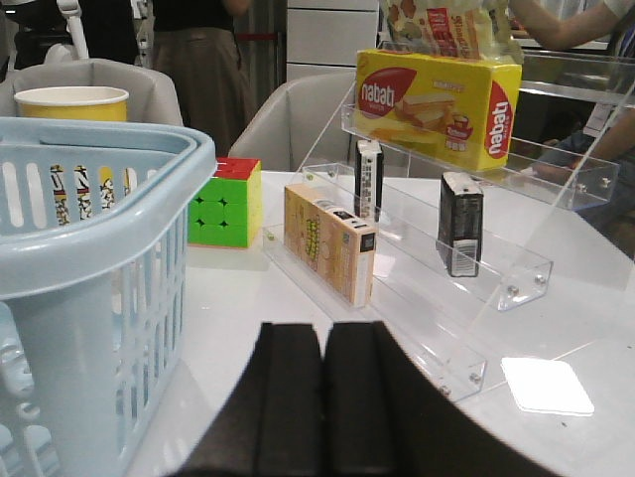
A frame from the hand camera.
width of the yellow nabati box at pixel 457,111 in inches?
The yellow nabati box at pixel 457,111: about 3.5 inches.
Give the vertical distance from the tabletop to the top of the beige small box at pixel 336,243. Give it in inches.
It reaches 3.5 inches.
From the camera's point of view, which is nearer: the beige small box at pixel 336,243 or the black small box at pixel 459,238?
Pretty sure it's the black small box.
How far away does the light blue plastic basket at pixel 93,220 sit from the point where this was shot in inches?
Looks like 8.1 inches.
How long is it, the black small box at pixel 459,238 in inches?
About 3.4 inches, I think.
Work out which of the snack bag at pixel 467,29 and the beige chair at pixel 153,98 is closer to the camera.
Looks like the snack bag.
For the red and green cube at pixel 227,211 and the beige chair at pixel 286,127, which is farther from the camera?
Looks like the beige chair.
